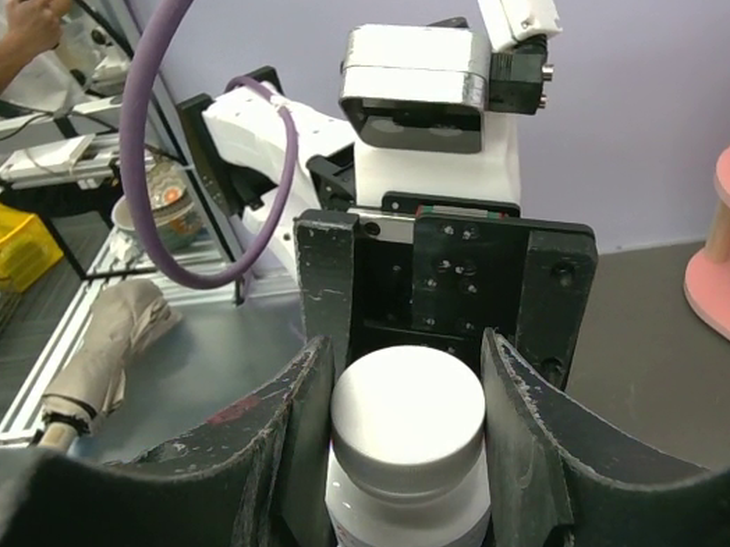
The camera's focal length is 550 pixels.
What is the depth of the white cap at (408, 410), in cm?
13.8
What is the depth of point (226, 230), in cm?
78.9
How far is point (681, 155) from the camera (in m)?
0.750
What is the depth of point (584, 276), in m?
0.171
